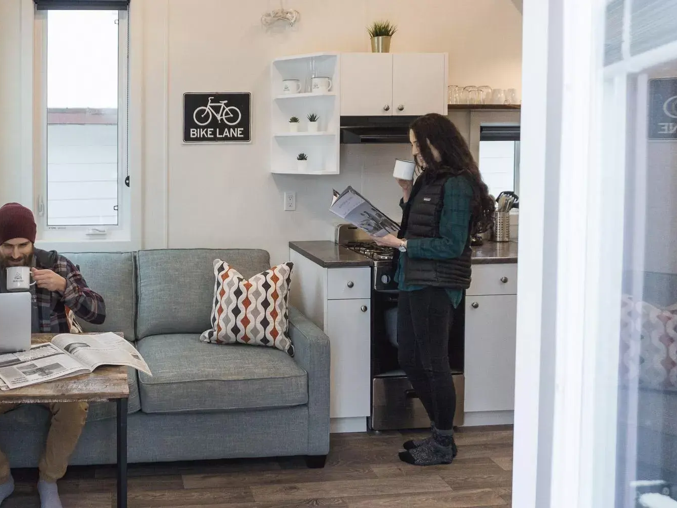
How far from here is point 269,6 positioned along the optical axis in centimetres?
428

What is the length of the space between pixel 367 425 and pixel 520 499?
2.94 m

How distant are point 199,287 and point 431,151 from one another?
1418mm

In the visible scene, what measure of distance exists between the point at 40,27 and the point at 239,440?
7.96 ft

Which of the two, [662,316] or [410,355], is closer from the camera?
[662,316]

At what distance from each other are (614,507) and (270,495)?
2371 millimetres

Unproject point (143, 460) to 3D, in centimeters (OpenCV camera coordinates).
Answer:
(-80, 85, 323)

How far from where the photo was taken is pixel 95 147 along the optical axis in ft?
14.0

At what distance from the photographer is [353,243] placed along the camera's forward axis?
171 inches

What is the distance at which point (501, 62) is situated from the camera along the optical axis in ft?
14.8

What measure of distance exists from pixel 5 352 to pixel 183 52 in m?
2.36

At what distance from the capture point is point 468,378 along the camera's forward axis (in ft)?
12.9

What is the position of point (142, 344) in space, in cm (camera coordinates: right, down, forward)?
(-94, 43, 377)

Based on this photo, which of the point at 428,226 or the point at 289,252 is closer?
the point at 428,226

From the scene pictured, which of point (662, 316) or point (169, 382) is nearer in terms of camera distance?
point (662, 316)

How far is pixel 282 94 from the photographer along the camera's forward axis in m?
4.23

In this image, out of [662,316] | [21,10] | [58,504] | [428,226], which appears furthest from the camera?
[21,10]

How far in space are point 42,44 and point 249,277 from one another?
165cm

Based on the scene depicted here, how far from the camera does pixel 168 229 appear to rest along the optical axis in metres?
4.29

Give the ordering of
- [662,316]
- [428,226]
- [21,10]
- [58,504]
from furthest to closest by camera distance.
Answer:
1. [21,10]
2. [428,226]
3. [58,504]
4. [662,316]

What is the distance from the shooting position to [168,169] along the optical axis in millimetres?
4264

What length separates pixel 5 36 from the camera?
4003 mm

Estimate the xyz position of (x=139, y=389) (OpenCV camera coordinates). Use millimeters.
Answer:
(-810, 551, 3207)
